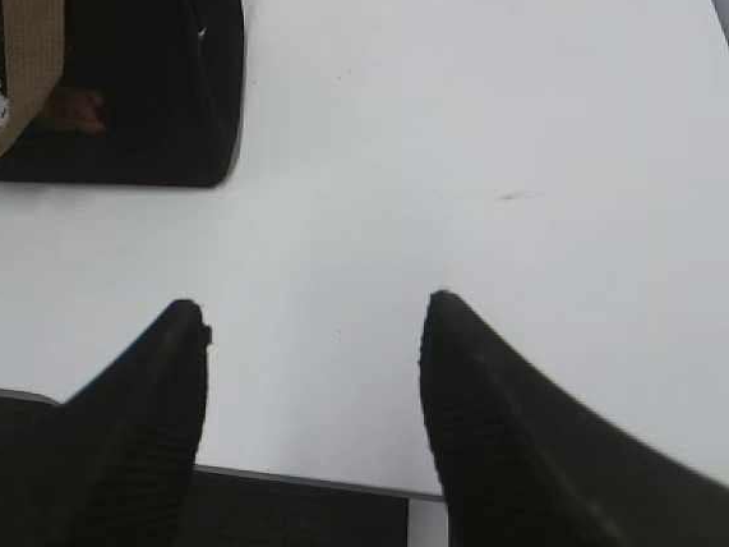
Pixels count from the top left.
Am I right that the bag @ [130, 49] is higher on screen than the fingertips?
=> Yes.
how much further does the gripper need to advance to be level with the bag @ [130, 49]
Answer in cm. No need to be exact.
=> About 22 cm.
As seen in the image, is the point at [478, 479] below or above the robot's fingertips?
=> In the image, the point at [478, 479] is below the robot's fingertips.
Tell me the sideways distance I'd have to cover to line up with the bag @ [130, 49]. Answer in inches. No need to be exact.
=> My estimate is 3 in to the left.
